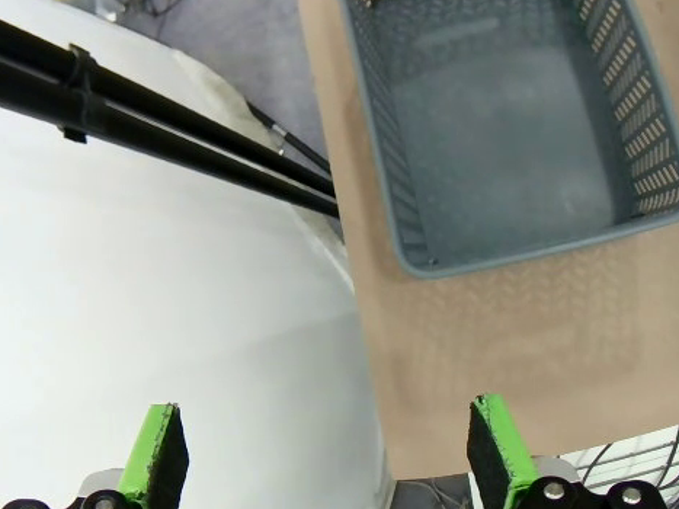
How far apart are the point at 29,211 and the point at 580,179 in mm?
607

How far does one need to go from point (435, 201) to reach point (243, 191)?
2.694 feet

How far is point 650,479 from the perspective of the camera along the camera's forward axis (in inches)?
21.04

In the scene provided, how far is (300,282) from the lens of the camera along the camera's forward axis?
3.724 feet

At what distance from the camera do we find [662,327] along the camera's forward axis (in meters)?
0.42

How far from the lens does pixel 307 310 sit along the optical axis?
107.3 centimetres

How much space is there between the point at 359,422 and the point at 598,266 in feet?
2.45

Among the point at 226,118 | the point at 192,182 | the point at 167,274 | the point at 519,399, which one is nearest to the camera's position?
the point at 519,399

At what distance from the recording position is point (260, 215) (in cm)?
120.4

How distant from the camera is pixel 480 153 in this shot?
0.47 meters

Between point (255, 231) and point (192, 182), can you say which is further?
point (255, 231)

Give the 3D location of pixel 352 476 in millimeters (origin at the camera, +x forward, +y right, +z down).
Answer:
(1030, 25, 460)

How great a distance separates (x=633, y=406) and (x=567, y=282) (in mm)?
136

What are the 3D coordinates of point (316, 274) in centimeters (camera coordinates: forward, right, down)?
(124.8, -5.5, 4.6)

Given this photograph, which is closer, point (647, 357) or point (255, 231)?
point (647, 357)

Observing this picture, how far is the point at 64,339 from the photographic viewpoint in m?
0.52

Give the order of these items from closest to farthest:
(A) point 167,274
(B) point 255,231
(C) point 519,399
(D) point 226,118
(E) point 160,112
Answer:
(E) point 160,112 → (C) point 519,399 → (A) point 167,274 → (B) point 255,231 → (D) point 226,118

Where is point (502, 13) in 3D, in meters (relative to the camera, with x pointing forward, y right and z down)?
(0.466, 0.158, -0.238)

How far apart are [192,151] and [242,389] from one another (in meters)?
0.42

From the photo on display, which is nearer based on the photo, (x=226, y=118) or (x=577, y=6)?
(x=577, y=6)

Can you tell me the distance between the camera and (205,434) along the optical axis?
25.14 inches

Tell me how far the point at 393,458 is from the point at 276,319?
48.8 cm

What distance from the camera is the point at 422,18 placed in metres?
0.49
